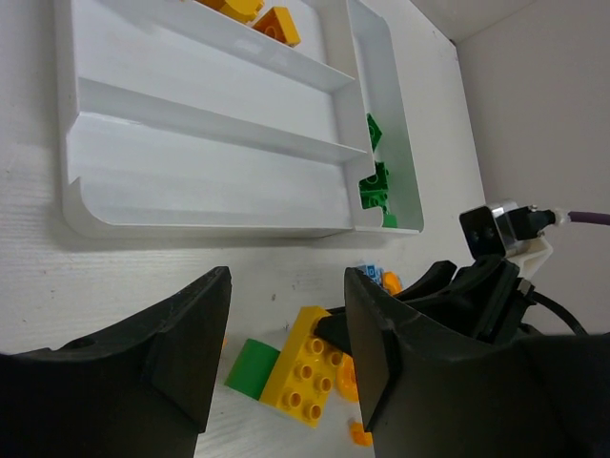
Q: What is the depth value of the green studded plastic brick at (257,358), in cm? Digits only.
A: 22.7
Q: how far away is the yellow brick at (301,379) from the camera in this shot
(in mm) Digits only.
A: 214
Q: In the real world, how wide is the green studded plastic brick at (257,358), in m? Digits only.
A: 0.022
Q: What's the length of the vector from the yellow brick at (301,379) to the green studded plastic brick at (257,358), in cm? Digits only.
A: 3.1
